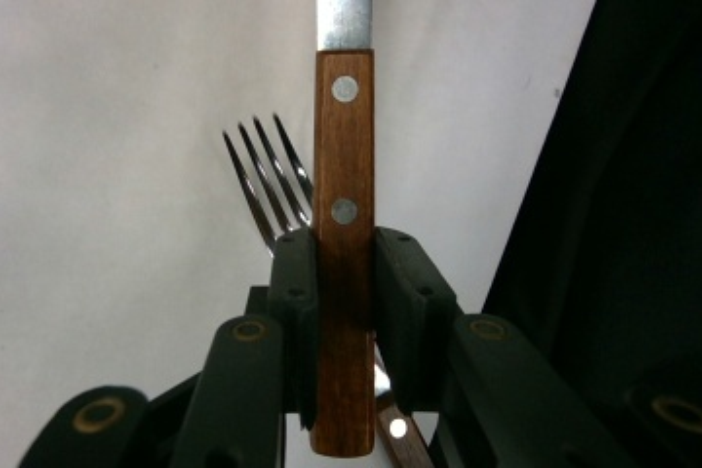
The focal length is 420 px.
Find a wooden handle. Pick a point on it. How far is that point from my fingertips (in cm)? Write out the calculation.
Where the fingertips would meet: at (344, 262), depth ≈ 11.4 cm
Wooden handle: at (344, 114), depth ≈ 8.6 cm
Forward = object depth - fingertip depth = 8.6 - 11.4 = -2.8 cm
Right of the fingertips ≈ -0.2 cm
Down from the fingertips ≈ -3.2 cm
Straight-line distance = √(forward² + right² + down²) = √((-2.8)² + (-0.2)² + (-3.2)²) = 4.3 cm
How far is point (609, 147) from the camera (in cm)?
20.8
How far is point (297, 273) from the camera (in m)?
0.078
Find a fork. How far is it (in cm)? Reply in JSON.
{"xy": [404, 443], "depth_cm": 14.8}
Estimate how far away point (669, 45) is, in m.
0.207
